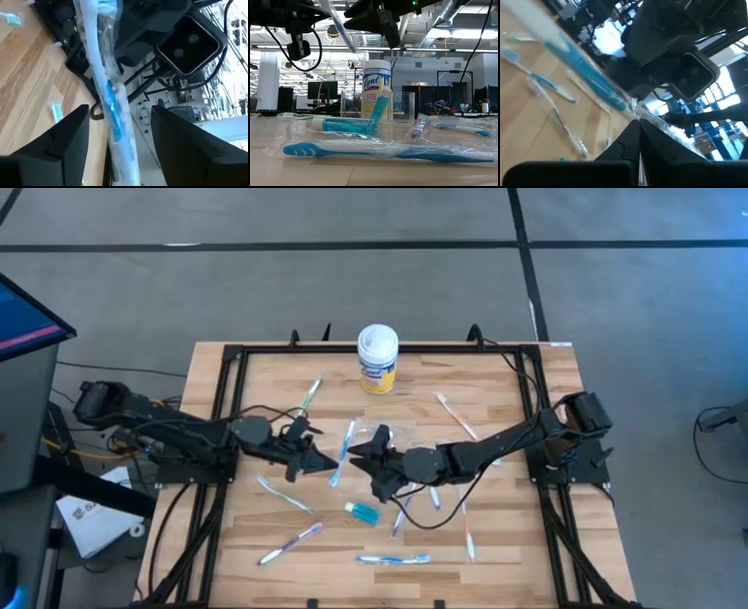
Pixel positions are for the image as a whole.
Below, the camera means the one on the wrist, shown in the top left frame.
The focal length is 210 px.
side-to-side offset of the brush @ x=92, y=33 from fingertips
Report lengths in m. Left by 0.014 meters
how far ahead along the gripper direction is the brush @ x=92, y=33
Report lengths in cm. Approximately 0.6 centimeters
